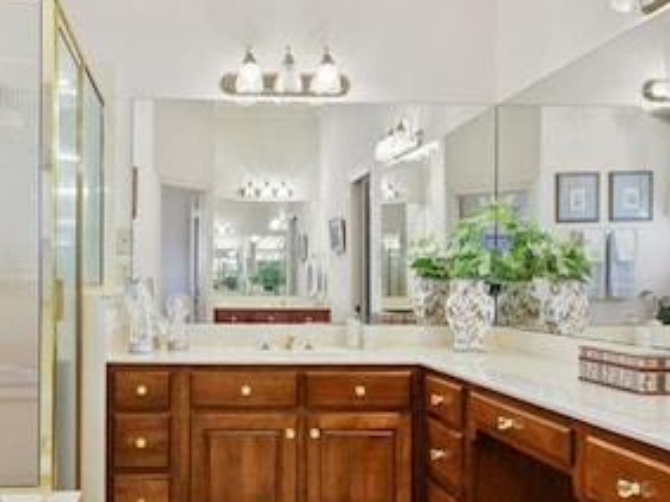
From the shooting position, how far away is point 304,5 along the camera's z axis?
3.43m

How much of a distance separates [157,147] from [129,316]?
31.0 inches

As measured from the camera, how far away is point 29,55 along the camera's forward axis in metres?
1.93

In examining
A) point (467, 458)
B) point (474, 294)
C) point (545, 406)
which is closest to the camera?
point (545, 406)

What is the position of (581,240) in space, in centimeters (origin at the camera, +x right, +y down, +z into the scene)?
(89, -3, 290)

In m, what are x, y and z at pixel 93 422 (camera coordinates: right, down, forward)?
(-0.87, 0.62, 2.48)

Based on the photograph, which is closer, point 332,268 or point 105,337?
point 105,337

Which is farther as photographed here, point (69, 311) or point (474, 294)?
point (474, 294)

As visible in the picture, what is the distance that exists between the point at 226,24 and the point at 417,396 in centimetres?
185

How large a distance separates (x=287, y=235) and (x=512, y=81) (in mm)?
1188

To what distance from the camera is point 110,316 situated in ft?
9.13

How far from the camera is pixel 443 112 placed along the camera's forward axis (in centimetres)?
352

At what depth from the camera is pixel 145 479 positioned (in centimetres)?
269

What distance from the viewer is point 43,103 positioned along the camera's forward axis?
1.93 m

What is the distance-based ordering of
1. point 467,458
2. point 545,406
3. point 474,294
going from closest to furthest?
point 545,406, point 467,458, point 474,294

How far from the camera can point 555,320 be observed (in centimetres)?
303

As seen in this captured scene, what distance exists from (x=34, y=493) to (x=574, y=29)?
2536mm

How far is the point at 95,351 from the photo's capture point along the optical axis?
2492 millimetres

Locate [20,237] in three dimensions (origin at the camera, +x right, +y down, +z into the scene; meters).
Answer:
(-0.86, -0.04, 1.89)

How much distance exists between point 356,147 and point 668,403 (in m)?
1.92

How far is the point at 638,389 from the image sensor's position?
82.0 inches

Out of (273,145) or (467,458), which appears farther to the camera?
(273,145)

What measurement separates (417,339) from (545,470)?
3.53 feet
